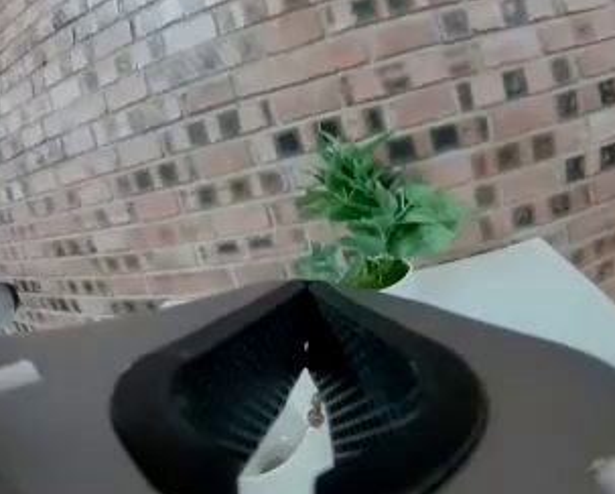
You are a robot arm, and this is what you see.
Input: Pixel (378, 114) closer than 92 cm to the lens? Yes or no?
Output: yes
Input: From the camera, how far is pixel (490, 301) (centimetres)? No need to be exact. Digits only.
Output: 44
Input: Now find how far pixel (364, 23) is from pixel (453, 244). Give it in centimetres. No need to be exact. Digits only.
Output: 42
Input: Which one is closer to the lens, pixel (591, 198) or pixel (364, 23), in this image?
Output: pixel (364, 23)
